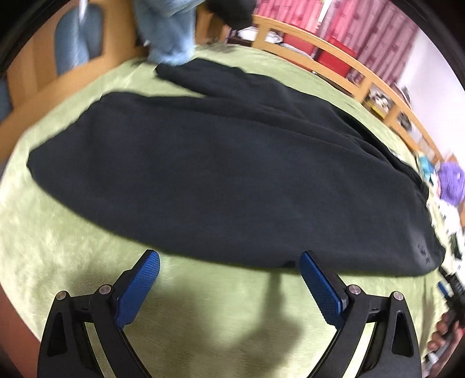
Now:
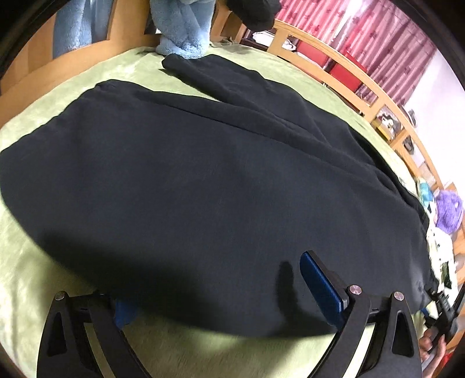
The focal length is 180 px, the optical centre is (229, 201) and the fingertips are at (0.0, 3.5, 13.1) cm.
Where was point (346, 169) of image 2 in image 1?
[323, 140]
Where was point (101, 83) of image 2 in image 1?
[105, 95]
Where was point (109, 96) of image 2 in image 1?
[113, 105]
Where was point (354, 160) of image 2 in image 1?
[334, 132]
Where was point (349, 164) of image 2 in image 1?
[328, 136]
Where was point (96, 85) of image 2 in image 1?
[101, 96]
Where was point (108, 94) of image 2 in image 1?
[112, 103]
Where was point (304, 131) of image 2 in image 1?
[282, 112]
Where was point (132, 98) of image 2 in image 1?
[133, 103]
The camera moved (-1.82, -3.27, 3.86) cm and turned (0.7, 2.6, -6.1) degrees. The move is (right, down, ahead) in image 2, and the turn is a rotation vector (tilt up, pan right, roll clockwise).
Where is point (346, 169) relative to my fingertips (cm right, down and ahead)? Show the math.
In image 1: (323, 140)
Lens distortion: too large to triangulate
Depth: about 21.9 cm
Right of the camera: about 17.1 cm
Down from the camera: about -4.8 cm
Offset = (right, down, depth) - fingertips = (17.1, -4.8, 21.9) - (0.0, 3.5, 13.1) = (17.1, -8.3, 8.8) cm
Between the fingers? no
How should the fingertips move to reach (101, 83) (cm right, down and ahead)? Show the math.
In image 1: (105, 95)
Lens distortion: too large to triangulate
Depth: about 15.8 cm
Right of the camera: about -17.4 cm
Down from the camera: about -16.1 cm
Offset = (right, down, depth) - fingertips = (-17.4, -16.1, 15.8) - (0.0, 3.5, 13.1) = (-17.4, -19.6, 2.7) cm
Between the fingers? no
